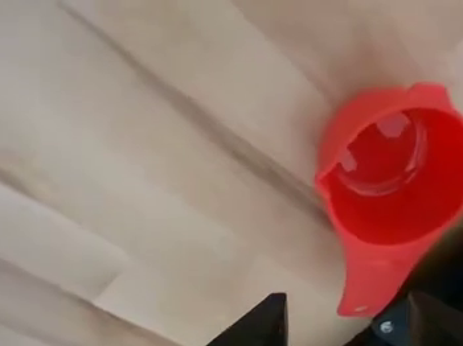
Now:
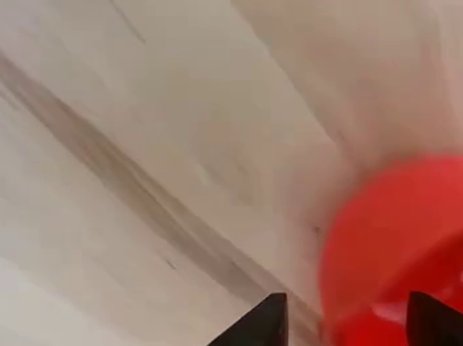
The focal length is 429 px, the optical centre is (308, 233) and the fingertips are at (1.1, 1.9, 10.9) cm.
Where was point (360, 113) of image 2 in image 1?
[324, 67]
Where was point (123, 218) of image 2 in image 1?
[209, 146]
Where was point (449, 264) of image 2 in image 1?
[395, 155]
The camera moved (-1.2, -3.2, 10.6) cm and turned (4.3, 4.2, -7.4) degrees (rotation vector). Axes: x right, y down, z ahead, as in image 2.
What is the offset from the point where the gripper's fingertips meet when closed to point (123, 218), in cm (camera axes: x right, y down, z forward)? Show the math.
In image 1: (209, 146)
Lens distortion: small
With the camera's turn undone = (209, 146) rotated by (-4.3, -4.2, 7.4) degrees = (187, 164)
Disparity in x = 187 - 123 = 64 px
Pixels from centre = 187 - 308 = -121 px
Depth = (focal length × move right - pixels from centre × move ahead) / disparity = (429 × (-1.2) - (-121) × 10.6) / 64 = (-514.8 - (-1282.6)) / 64 = 767.8 / 64 = 12.0 cm
Right of the camera = (x - centre x) × depth / focal length = (123 - 308) × 12.0 / 429 = -5.2 cm
Down from the camera = (y - centre y) × depth / focal length = (218 - 233) × 12.0 / 429 = -0.4 cm
From the fingertips = (right, down, depth) - fingertips = (-5.2, -0.4, 12.0) - (1.1, 1.9, 10.9) = (-6.3, -2.3, 1.1) cm
Between the fingers? no
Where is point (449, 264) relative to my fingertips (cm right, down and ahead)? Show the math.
In image 1: (395, 155)
Lens distortion: small
With the camera's turn undone = (395, 155) rotated by (-4.3, -4.2, 7.4) degrees = (369, 198)
Disparity in x = 369 - 449 = -80 px
Pixels from centre = 369 - 308 = 61 px
Depth = (focal length × move right - pixels from centre × move ahead) / disparity = (429 × (-1.2) - 61 × 10.6) / (-80) = (-514.8 - 646.6) / (-80) = -1161.4 / (-80) = 14.5 cm
Right of the camera = (x - centre x) × depth / focal length = (449 - 308) × 14.5 / 429 = 4.8 cm
Down from the camera = (y - centre y) × depth / focal length = (264 - 233) × 14.5 / 429 = 1.0 cm
From the fingertips = (right, down, depth) - fingertips = (4.8, 1.0, 14.5) - (1.1, 1.9, 10.9) = (3.7, -0.9, 3.6) cm
Between the fingers? no
